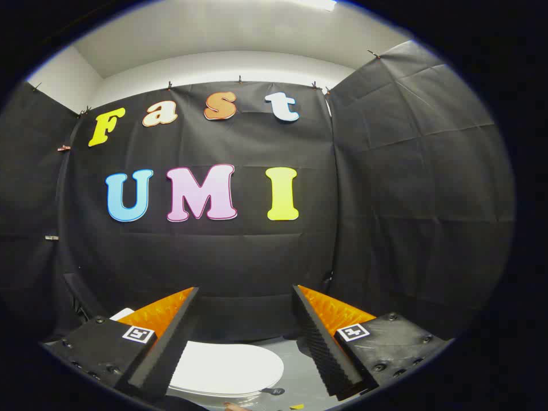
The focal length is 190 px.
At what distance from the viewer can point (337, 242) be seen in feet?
3.255

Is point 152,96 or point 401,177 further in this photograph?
point 152,96

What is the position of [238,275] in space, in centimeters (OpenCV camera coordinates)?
(-16.8, 39.5, 85.0)

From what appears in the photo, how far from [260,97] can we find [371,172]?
0.879 meters

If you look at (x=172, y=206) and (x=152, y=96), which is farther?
(x=152, y=96)

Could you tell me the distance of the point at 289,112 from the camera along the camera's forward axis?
1062 mm

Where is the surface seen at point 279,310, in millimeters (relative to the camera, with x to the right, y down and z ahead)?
(51, 659, 885)

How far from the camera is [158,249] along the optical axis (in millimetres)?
790

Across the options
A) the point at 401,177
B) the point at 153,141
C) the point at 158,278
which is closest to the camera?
the point at 401,177

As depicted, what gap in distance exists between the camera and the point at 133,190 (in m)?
0.808

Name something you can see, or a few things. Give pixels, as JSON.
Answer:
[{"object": "white toilet lid", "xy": [226, 368]}]

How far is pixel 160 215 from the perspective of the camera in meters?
0.817

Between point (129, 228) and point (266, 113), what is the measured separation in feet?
3.634

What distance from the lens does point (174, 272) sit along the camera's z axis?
2.597ft

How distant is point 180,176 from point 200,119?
17.64 inches

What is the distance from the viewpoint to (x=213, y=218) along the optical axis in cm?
86.4

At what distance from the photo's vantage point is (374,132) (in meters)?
0.800

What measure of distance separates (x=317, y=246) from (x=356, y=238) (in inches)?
8.51
